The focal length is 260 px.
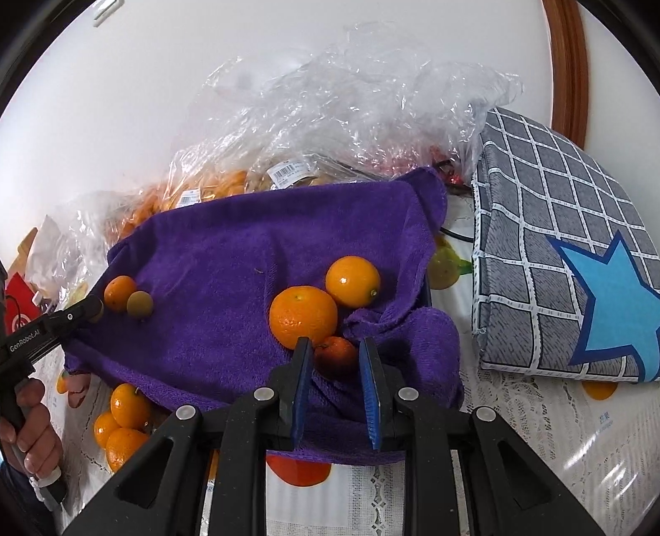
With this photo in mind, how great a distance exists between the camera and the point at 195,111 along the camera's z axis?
0.964 ft

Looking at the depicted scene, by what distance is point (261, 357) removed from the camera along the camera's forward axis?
152mm

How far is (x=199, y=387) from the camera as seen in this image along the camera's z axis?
5.53 inches

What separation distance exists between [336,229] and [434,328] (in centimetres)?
14.1

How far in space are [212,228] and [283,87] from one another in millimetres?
223

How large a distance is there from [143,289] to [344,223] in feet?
0.741

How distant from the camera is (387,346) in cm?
13.2

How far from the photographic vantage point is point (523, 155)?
0.194 m

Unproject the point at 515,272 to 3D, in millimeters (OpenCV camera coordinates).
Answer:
(125, 1, 142)

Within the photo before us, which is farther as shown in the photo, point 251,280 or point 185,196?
point 185,196

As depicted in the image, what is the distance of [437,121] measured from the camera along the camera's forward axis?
202 mm

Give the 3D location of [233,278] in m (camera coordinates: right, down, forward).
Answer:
(-0.083, 0.009, 0.211)

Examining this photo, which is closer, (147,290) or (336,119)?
(147,290)

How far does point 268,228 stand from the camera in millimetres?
254

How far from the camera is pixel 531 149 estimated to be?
0.196m

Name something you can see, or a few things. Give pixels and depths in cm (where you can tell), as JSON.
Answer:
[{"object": "grey checked cushion", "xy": [539, 225], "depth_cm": 16.2}, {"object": "lace tablecloth", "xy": [539, 413]}, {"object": "small dark-orange fruit", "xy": [337, 355], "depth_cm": 12.6}, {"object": "kumquat", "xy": [352, 282], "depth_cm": 15.3}]

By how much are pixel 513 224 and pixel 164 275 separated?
1.100ft
